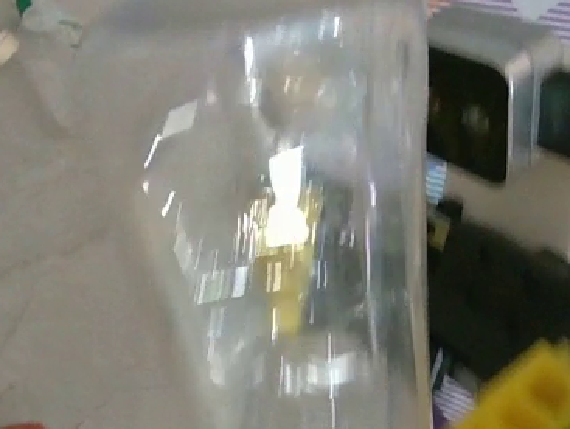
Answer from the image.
Q: how far point (x=17, y=375) from point (x=31, y=425)
Options: 9.9 centimeters | 13.9 centimeters | 19.5 centimeters | 7.1 centimeters
A: 7.1 centimeters
Q: Need depth of point (x=510, y=249) from the camera.
Options: 17.8 centimeters | 9.5 centimeters
A: 17.8 centimeters
Q: Which one is farther, camera-wise: point (x=20, y=299) or point (x=488, y=176)?
Options: point (x=20, y=299) | point (x=488, y=176)
A: point (x=20, y=299)
